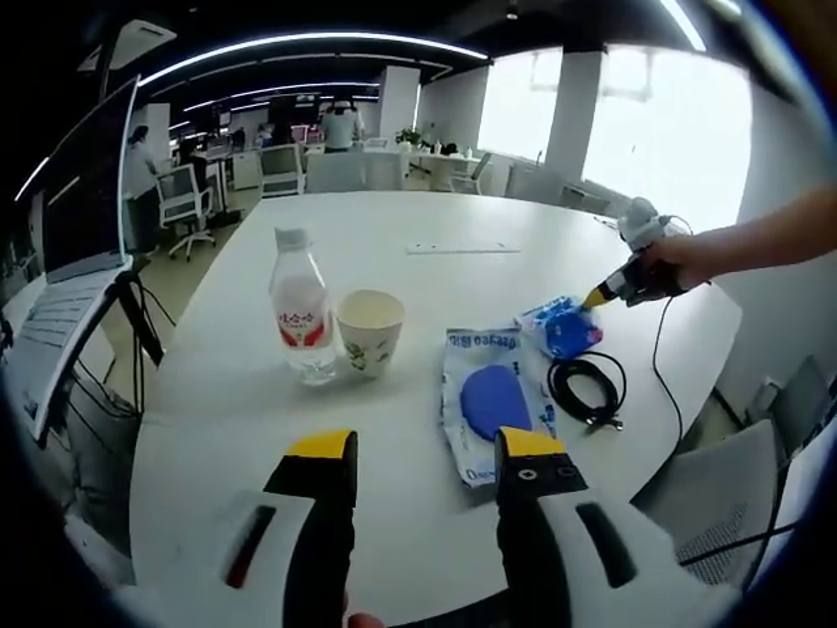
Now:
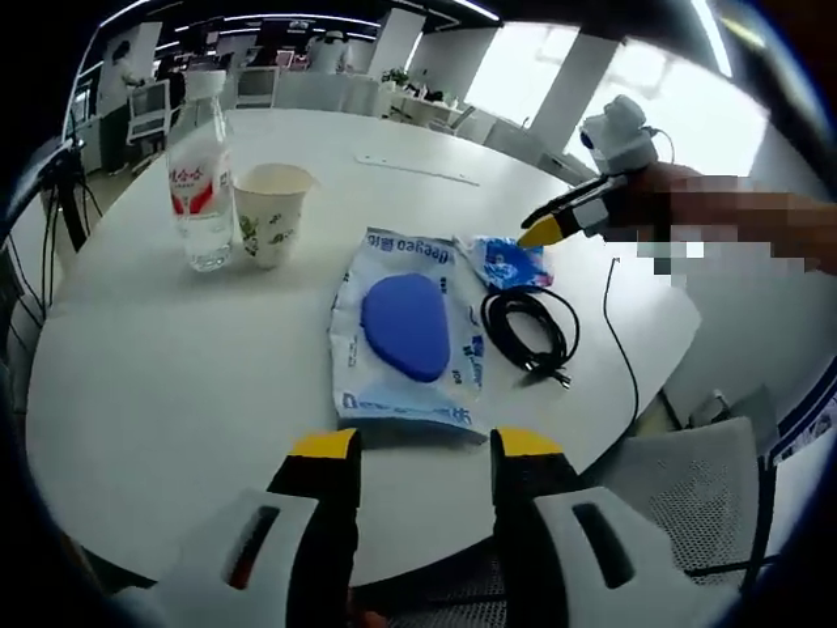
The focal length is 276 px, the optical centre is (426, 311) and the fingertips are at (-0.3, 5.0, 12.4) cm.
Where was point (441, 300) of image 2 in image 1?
[517, 381]
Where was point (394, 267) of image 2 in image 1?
[476, 362]
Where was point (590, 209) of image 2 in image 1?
[617, 281]
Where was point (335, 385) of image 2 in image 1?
[458, 465]
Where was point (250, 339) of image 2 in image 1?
[378, 440]
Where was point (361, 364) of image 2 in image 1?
[471, 446]
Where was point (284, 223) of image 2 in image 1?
[388, 345]
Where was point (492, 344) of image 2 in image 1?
[560, 409]
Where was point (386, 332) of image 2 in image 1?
[483, 418]
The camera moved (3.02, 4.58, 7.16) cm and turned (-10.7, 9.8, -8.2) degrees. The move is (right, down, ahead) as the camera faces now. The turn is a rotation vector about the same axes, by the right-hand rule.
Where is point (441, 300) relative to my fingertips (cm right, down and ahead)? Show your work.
Match in image 1: (517, 381)
Lens distortion: too large to triangulate
Depth ≈ 26.1 cm
Right of the camera = (x - centre x) * depth / focal length = (441 - 426) * 26.1 / 276 = 1.4 cm
Down from the camera = (y - centre y) * depth / focal length = (300 - 311) * 26.1 / 276 = -1.0 cm
Offset = (right, down, depth) - fingertips = (1.4, -1.0, 26.1) - (-0.3, 5.0, 12.4) = (1.7, -6.0, 13.7) cm
Would the fingertips close on that exact spot? no
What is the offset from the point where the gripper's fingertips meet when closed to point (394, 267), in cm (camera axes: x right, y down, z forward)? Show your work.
Match in image 1: (476, 362)
Lens distortion: small
Corrected for the turn = (476, 362) rotated by (10.7, -9.8, 8.2) degrees = (424, 313)
Disparity in y = 313 - 267 = 46 px
Pixels from centre = 313 - 311 = 2 px
Depth = (focal length * move down - pixels from centre * move ahead) / disparity = (276 * 4.58 - 2 * 7.16) / 46 = (1264.08 - 14.32) / 46 = 1249.76 / 46 = 27.2 cm
Right of the camera ≈ -3.3 cm
Down from the camera ≈ -4.4 cm
Offset = (right, down, depth) - fingertips = (-3.3, -4.4, 27.2) - (-0.3, 5.0, 12.4) = (-3.0, -9.4, 14.8) cm
Would the fingertips close on that exact spot? no
